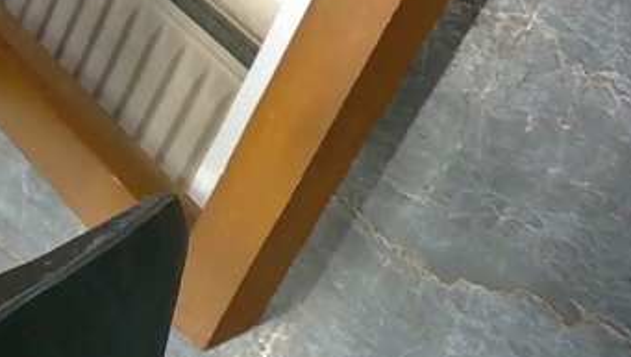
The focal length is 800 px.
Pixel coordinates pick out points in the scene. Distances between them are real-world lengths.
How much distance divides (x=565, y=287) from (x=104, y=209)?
12.9 centimetres

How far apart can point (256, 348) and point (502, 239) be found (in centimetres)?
8.2

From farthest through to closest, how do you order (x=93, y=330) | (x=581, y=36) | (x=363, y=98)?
(x=363, y=98), (x=581, y=36), (x=93, y=330)

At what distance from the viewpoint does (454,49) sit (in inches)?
7.03

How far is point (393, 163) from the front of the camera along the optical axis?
19.2 cm

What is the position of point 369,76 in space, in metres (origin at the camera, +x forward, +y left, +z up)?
(0.177, -0.012, 0.023)

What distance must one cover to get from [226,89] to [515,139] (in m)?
0.08

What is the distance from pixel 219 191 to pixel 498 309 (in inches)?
2.96

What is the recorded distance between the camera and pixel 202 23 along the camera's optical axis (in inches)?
8.44

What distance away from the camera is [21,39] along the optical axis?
0.833 ft

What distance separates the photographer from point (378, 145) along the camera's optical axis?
0.637ft

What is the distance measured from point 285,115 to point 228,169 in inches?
0.95

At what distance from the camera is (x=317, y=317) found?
212 millimetres

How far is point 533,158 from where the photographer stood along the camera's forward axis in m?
0.17

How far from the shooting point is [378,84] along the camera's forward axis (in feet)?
0.59

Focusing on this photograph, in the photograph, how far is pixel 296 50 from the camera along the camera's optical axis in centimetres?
18.6

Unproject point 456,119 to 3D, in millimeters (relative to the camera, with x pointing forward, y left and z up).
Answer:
(181, -33, 14)

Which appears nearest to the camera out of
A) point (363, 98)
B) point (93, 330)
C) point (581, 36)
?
point (93, 330)

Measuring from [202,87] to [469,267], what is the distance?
0.282 feet

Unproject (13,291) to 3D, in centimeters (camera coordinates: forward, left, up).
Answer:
(10.3, 3.6, -1.3)

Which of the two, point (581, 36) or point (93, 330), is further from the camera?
point (581, 36)
